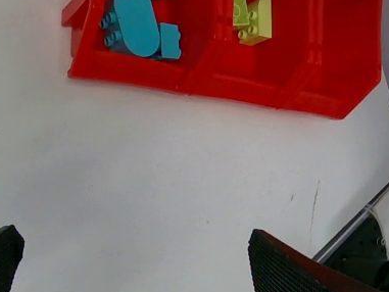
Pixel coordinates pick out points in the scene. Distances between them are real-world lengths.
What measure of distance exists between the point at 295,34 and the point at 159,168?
7.85 inches

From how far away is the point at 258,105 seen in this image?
0.458m

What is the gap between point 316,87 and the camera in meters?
0.542

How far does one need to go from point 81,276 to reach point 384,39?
1.917 ft

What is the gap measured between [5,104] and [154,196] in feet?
0.539

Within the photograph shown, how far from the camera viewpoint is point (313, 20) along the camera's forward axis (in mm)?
435

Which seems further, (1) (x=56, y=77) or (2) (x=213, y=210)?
(2) (x=213, y=210)

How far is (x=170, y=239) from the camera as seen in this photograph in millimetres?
405

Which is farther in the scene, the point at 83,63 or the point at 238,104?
the point at 238,104

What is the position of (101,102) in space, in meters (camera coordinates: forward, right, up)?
(0.371, -0.087, 0.040)

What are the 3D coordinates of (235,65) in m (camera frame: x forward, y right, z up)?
(0.472, 0.045, 0.090)

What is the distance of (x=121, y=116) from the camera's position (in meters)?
0.383

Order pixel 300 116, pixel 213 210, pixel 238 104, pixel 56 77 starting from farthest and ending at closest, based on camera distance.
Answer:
pixel 300 116, pixel 238 104, pixel 213 210, pixel 56 77

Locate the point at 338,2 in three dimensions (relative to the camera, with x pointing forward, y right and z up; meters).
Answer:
(0.539, 0.177, 0.177)

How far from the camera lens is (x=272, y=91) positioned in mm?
446

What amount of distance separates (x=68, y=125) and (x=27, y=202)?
7.8 cm

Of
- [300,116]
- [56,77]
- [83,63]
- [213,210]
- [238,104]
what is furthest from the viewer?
[300,116]

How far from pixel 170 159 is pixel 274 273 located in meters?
0.296

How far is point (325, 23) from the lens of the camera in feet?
1.818

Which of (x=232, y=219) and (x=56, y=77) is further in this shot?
(x=232, y=219)

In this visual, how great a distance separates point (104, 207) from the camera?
36.5 cm

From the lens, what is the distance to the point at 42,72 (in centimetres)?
33.9

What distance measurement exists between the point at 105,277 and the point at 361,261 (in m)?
0.345
